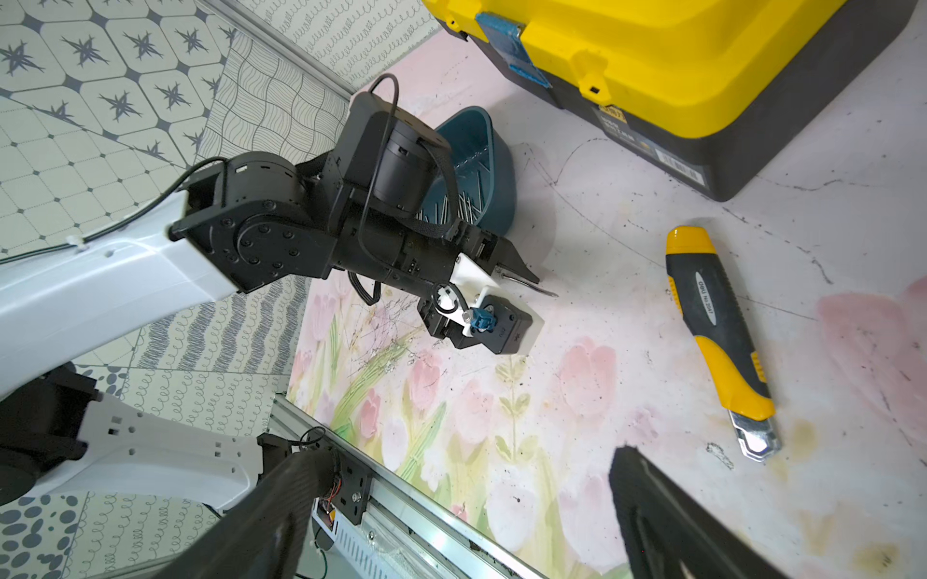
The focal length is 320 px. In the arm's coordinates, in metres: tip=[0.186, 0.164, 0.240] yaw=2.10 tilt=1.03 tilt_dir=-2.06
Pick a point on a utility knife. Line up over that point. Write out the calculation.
Utility knife: pixel (723, 331)
Going straight down, the gripper lands at: (650, 435)
Offset right in the image ≈ 0.062 m
Offset up in the image ≈ 0.066 m
Image right, in the arm's axes = (cos(yaw), sin(yaw)) = (cos(2.10), sin(2.10)) = (-0.505, 0.863)
Image up, in the arm's axes = (-sin(yaw), cos(yaw)) = (-0.863, -0.505)
Move = offset right × image right + offset up × image up = 0.062 × (-0.505, 0.863) + 0.066 × (-0.863, -0.505) = (-0.088, 0.020) m
Goal = tip + move = (0.186, 0.164) + (-0.088, 0.020) = (0.098, 0.184) m
Length of the move = √((-0.088)² + 0.020²) = 0.090 m
Lined up before moving (within 0.02 m)? 0.090 ≥ 0.02, so no
